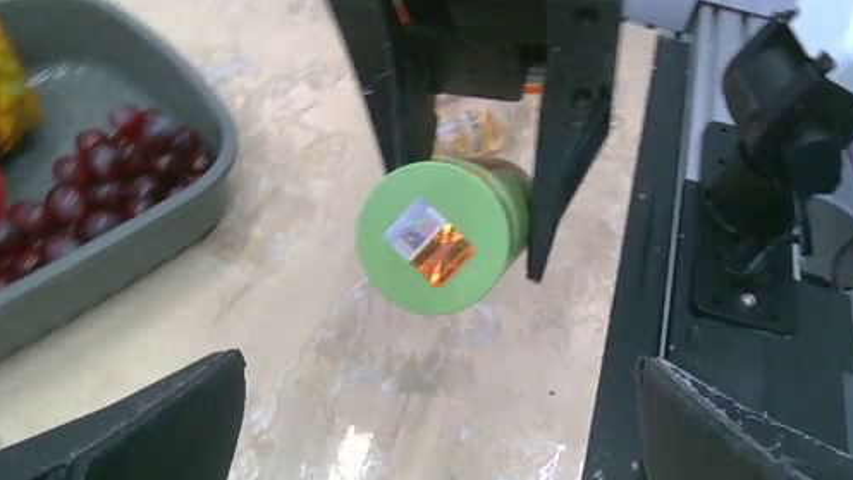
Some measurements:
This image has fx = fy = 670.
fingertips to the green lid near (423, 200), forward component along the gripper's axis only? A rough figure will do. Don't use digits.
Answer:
three inches
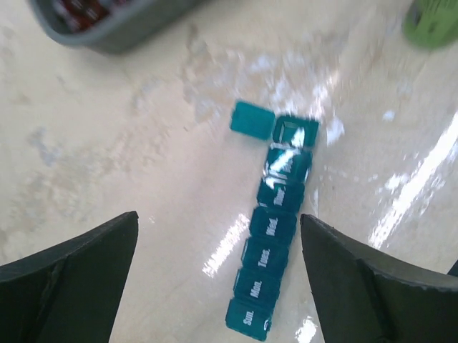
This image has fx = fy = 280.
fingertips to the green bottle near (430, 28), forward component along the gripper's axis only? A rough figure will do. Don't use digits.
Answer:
six inches
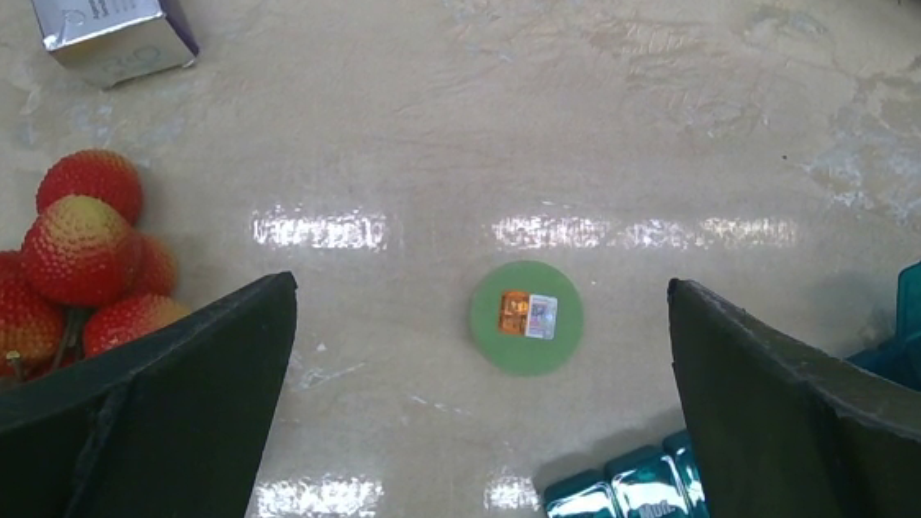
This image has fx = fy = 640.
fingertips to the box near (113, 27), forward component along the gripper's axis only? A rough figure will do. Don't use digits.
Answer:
six inches
